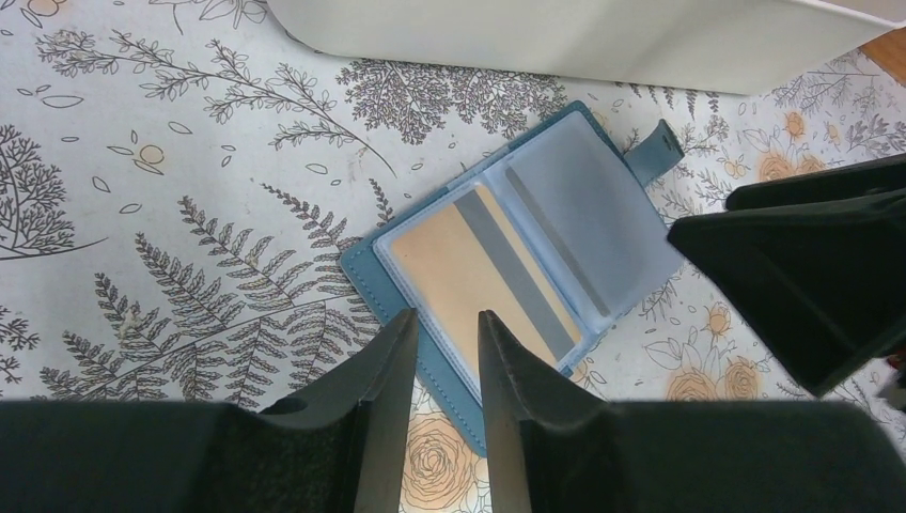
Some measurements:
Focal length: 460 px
Does the blue card holder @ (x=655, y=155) lie left or right of the jaws?
Answer: right
how far away is the blue card holder from the camera in this shot
Answer: roughly 23.9 cm
